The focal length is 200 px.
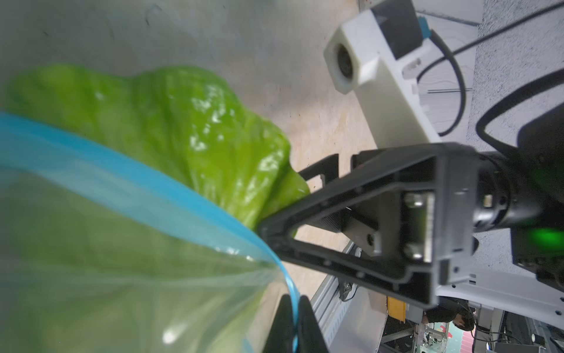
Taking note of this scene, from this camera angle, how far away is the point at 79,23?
0.333ft

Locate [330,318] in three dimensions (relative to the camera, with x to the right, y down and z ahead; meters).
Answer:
(0.083, 0.246, 0.394)

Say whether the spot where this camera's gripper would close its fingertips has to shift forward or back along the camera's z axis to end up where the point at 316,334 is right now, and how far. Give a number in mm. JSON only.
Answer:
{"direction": "back", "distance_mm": 29}

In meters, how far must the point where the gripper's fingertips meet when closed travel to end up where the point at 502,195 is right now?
0.134

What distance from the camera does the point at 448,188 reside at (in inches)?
3.15

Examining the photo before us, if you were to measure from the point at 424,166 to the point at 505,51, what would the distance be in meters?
0.610

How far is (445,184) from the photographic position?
0.260 feet

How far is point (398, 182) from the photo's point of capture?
84 millimetres

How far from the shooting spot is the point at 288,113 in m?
0.242

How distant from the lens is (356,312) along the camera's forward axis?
0.516m

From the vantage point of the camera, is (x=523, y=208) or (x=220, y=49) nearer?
(x=523, y=208)

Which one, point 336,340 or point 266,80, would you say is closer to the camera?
point 266,80

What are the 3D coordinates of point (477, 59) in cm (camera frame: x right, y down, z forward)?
(44.0, -27.9, 46.1)

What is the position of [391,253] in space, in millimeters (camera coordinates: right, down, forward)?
(49, 30, 95)

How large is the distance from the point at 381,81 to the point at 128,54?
149 millimetres

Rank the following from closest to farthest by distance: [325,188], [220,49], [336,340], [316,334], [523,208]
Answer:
[316,334] → [325,188] → [523,208] → [220,49] → [336,340]

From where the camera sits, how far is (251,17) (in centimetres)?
18.3

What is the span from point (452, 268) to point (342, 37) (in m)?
0.120

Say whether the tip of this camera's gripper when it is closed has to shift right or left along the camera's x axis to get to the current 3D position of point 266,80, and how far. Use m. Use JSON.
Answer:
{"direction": "left", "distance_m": 0.023}

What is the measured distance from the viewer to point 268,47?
20.5 centimetres

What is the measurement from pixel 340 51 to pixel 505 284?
1.406ft

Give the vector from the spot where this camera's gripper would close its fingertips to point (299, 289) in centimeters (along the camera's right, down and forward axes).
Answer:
(1.6, 9.3, 20.1)

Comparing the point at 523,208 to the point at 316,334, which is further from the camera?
the point at 523,208

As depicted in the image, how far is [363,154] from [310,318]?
92mm

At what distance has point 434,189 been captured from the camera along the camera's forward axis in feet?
0.260

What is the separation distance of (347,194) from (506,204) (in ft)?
0.337

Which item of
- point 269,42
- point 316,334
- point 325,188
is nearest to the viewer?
point 316,334
